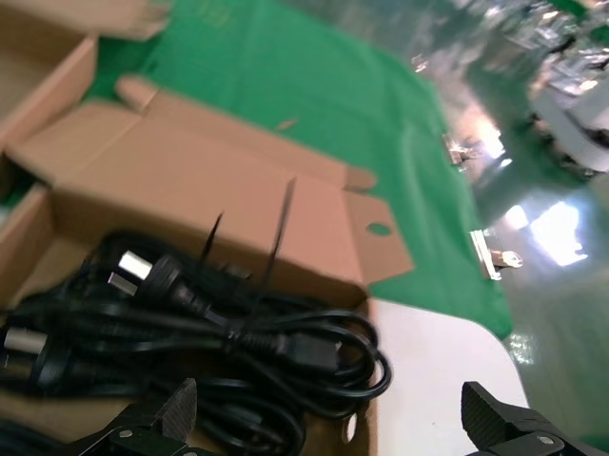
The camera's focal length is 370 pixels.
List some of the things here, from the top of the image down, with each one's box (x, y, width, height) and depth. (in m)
- green cloth: [89, 0, 423, 337]; 0.553 m
- brown cardboard box: [0, 5, 97, 192]; 0.371 m
- brown cardboard box: [0, 103, 412, 353]; 0.282 m

